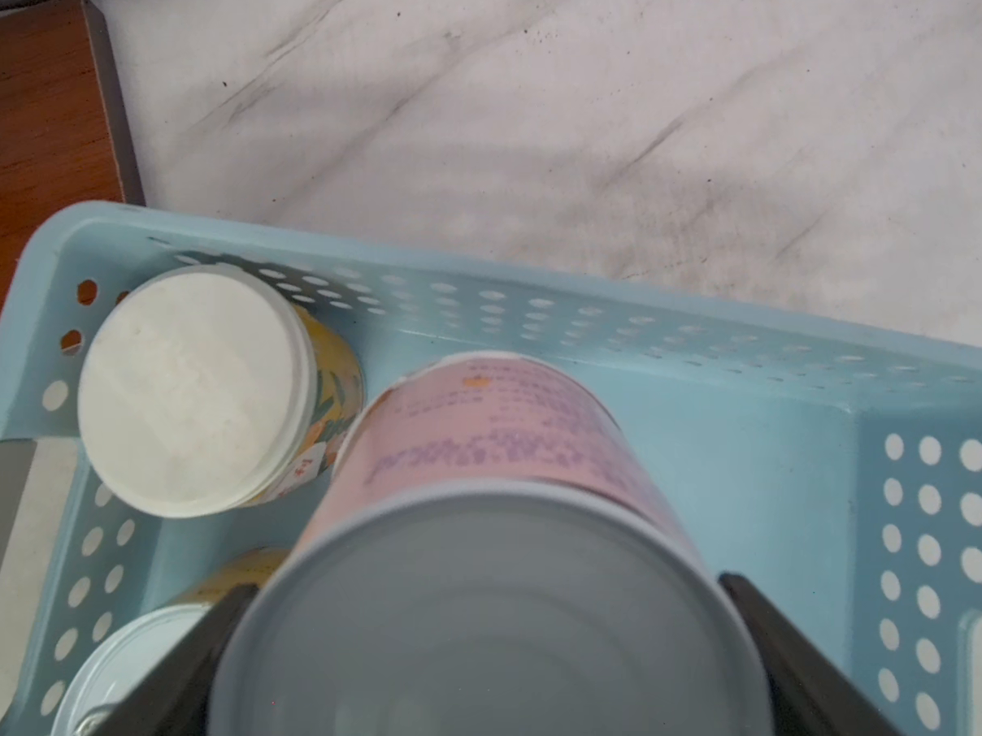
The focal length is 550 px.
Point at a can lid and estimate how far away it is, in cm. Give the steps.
Position in the image: (197, 371)
Opposite edges: (96, 335), (294, 451)
Apparent size = √((294 - 96)² + (451 - 335)²) = 229 px
True size ≈ 6.5 cm
Distance from the camera = focal length · true size / apparent size = 550 · 6.5 / 229 = 15.6 cm
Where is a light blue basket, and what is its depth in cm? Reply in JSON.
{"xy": [847, 452], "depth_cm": 21.8}
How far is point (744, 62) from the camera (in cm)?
25.5
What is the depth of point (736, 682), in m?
0.070
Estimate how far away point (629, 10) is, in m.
0.261
